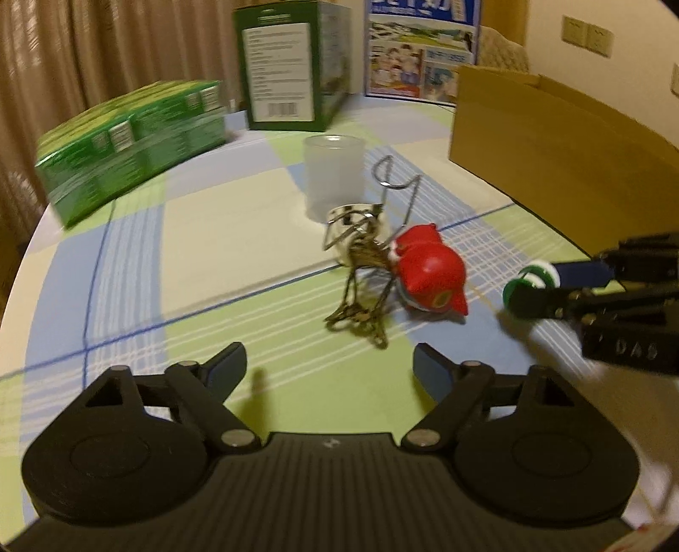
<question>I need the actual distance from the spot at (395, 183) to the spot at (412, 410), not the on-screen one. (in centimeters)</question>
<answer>The distance is about 24.4 cm.</answer>
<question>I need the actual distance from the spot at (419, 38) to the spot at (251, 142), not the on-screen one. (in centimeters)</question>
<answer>The distance is about 39.9 cm.</answer>
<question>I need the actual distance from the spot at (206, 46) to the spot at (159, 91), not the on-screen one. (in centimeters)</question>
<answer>The distance is about 94.6 cm.</answer>
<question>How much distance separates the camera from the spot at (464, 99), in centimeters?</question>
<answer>The depth is 31.0 cm.</answer>
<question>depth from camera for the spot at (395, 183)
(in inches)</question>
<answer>13.0 in from the camera.</answer>
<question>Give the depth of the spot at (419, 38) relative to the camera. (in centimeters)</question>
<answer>48.1 cm.</answer>
